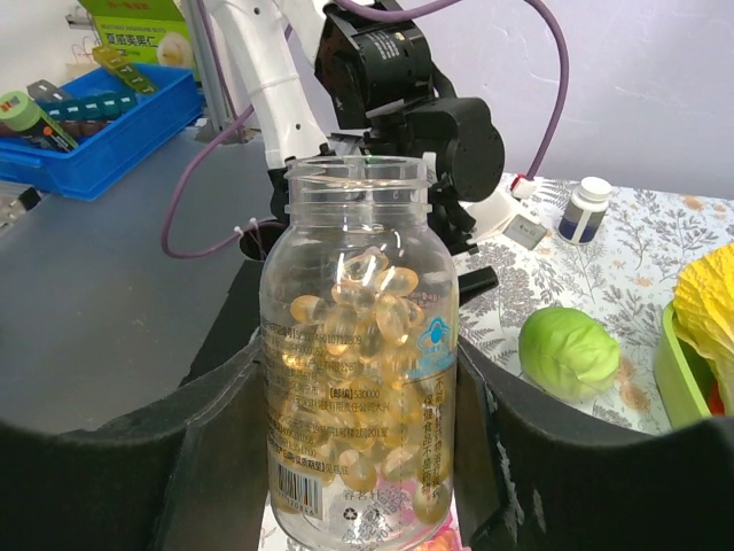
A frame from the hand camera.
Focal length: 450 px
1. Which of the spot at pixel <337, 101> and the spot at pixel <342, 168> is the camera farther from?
the spot at pixel <337, 101>
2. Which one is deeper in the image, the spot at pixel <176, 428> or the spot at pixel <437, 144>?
the spot at pixel <437, 144>
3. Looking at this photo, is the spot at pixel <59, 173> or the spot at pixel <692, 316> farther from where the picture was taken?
the spot at pixel <59, 173>
